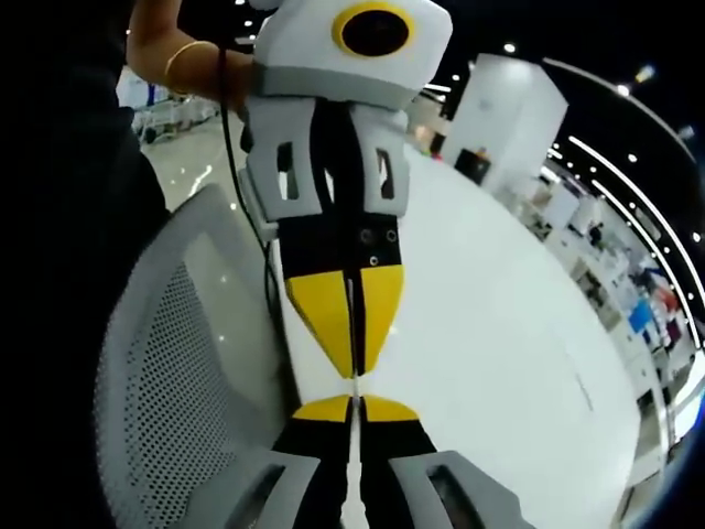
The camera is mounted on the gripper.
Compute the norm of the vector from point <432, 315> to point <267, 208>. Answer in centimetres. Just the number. 32
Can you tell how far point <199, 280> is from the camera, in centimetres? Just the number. 18
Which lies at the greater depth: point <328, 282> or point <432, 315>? point <432, 315>
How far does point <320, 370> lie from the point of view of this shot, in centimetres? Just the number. 24
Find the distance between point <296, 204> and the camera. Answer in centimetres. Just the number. 9
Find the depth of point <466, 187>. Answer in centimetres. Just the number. 107
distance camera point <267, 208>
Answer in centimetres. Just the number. 9
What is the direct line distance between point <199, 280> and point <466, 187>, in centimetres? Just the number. 126
